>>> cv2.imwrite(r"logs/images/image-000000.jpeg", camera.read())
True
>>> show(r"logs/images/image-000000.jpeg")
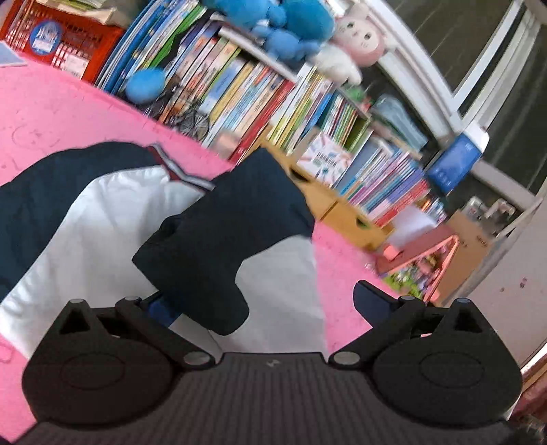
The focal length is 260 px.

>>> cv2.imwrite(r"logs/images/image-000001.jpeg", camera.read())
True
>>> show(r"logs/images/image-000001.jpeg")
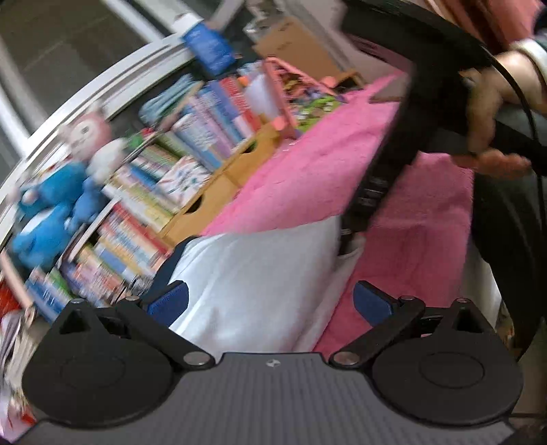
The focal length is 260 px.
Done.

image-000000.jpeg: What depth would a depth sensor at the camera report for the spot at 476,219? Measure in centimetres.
63.8
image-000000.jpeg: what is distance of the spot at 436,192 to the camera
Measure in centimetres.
69.2
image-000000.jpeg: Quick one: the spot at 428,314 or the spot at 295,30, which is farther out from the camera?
spot at 295,30
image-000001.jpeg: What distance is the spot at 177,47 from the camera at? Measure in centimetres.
77.9
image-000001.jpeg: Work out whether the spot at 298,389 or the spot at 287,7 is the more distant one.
spot at 287,7
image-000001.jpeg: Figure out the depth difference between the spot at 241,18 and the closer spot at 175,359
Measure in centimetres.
62.6
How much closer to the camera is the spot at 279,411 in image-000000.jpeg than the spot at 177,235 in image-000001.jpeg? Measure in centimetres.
56.4
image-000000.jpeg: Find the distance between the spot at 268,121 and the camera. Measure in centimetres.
50.6
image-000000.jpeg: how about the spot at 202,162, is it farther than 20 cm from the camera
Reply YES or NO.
YES
